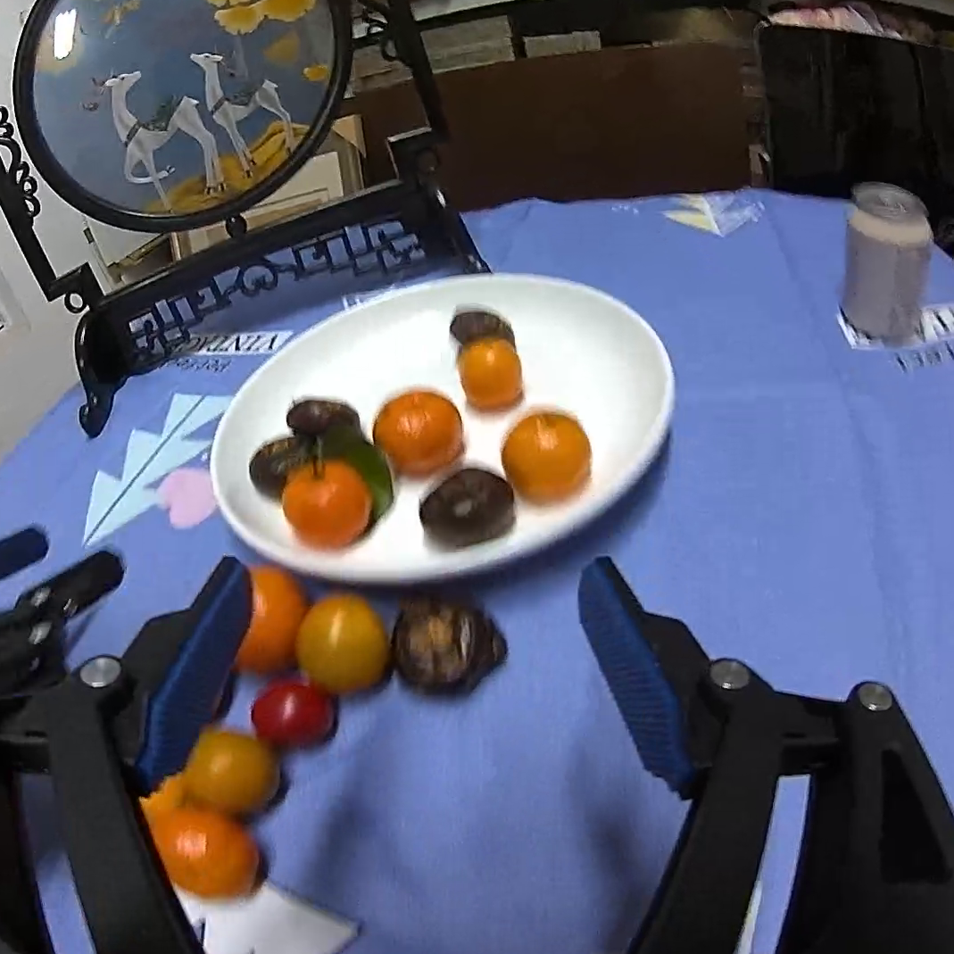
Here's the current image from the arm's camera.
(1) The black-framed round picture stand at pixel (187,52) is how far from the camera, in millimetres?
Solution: Its depth is about 350 millimetres.
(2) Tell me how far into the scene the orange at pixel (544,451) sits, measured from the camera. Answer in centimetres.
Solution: About 22.9 centimetres from the camera.
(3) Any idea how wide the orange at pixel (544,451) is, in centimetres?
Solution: Around 3.9 centimetres across.
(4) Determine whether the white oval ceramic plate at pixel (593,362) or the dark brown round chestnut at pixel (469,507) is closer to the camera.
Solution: The dark brown round chestnut is closest.
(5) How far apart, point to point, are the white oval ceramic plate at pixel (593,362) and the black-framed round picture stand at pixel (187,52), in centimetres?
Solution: Looks like 40.0 centimetres.
